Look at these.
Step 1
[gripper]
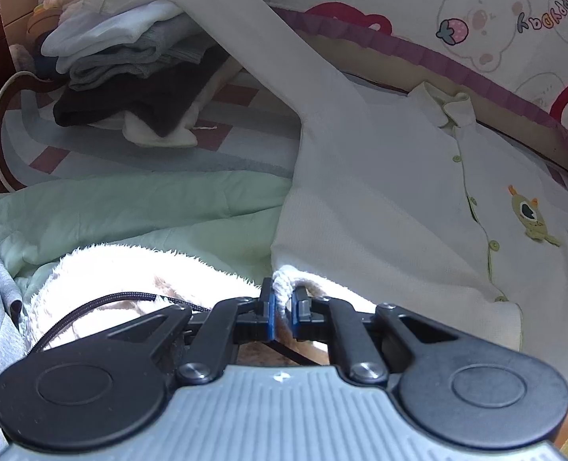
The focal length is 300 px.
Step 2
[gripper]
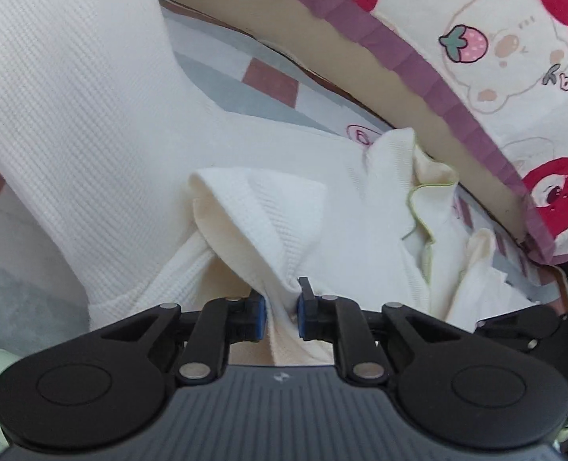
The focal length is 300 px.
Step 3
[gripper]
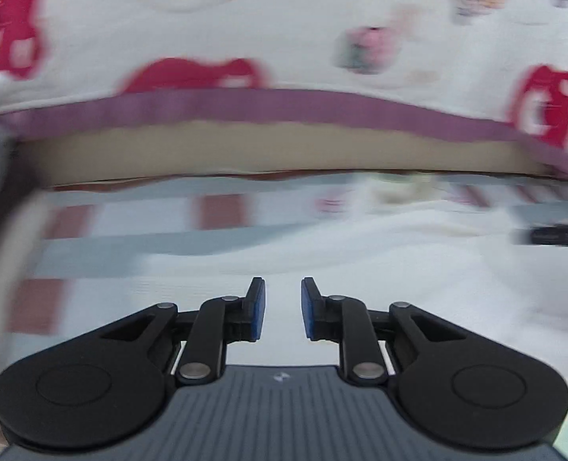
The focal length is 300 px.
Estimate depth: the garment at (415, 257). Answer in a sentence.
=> The garment at (415, 257) lies at roughly 30.2 cm from the camera.
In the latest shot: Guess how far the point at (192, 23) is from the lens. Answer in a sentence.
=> The estimated depth of the point at (192, 23) from the camera is 26.6 cm.
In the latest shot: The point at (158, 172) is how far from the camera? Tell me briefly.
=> The point at (158, 172) is at a depth of 38.9 cm.
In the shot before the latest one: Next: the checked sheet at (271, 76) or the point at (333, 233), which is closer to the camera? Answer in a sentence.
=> For the checked sheet at (271, 76) versus the point at (333, 233), closer to the camera is the point at (333, 233).
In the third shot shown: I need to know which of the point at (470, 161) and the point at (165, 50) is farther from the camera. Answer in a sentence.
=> Of the point at (470, 161) and the point at (165, 50), the more distant from the viewpoint is the point at (470, 161).
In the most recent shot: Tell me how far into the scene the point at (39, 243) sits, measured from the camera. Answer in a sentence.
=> The picture puts the point at (39, 243) at a depth of 26.6 cm.
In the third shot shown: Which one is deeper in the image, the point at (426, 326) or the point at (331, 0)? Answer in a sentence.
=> Comparing how far the point at (331, 0) and the point at (426, 326) are from the camera, the farther is the point at (331, 0).
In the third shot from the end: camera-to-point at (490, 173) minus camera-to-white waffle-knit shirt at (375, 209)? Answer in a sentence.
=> Depth-wise, the point at (490, 173) exceeds the white waffle-knit shirt at (375, 209) by 13.3 cm.
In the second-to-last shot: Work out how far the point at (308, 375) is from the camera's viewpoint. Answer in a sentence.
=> The picture puts the point at (308, 375) at a depth of 6.1 cm.
